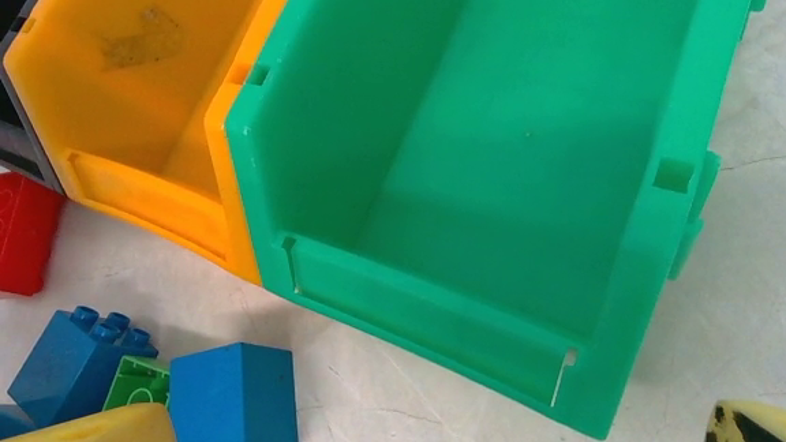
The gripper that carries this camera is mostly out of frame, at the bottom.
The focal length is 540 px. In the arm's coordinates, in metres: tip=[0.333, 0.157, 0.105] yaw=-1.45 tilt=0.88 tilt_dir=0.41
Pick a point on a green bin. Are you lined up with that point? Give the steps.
Green bin: pixel (450, 295)
Spot straight below the gripper: (531, 432)
Error right in the image ≈ -0.012 m
Error up in the image ≈ 0.036 m
Image right, in the arm's axes = (cos(yaw), sin(yaw)) = (cos(-1.45), sin(-1.45)) = (0.121, -0.993)
Image up, in the arm's axes = (-sin(yaw), cos(yaw)) = (0.993, 0.121)
Move = error right · image right + error up · image up = -0.012 · (0.121, -0.993) + 0.036 · (0.993, 0.121) = (0.034, 0.016) m
Goal = tip + move = (0.333, 0.157) + (0.034, 0.016) = (0.367, 0.173) m
Distance to move = √(0.034² + 0.016²) = 0.038 m
Lined up (within 0.02 m)? 0.038 ≥ 0.02, so no
